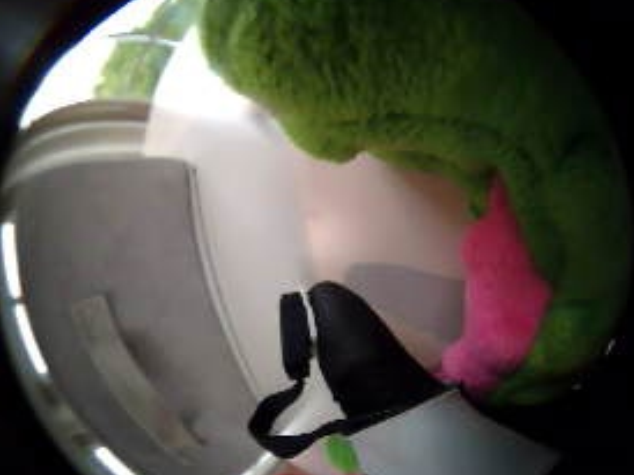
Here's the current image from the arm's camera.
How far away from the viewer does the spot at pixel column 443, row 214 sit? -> roughly 6.6 cm
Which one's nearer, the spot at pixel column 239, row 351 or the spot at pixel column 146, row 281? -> the spot at pixel column 146, row 281
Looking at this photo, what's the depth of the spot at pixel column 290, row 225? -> roughly 10.3 cm
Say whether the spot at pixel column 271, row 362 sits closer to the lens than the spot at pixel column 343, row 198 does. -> no
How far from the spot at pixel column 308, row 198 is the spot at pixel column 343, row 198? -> roughly 2.0 cm
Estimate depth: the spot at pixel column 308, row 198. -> roughly 9.5 cm
